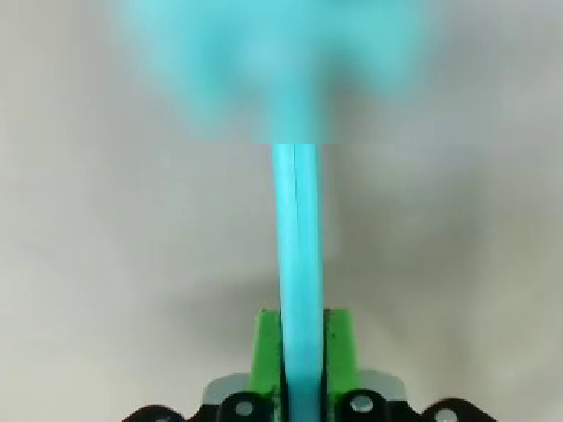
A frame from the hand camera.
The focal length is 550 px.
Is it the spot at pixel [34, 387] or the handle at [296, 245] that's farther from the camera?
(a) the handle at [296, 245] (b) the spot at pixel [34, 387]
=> b
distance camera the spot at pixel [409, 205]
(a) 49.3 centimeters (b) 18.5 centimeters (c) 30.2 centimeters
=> b
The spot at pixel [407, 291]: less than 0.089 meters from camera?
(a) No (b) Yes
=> a
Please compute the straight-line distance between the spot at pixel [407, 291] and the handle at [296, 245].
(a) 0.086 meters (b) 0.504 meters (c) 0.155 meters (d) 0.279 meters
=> a
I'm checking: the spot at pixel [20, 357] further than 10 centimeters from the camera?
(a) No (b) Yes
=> b
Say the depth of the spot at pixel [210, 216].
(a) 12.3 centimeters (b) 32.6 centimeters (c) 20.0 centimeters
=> c
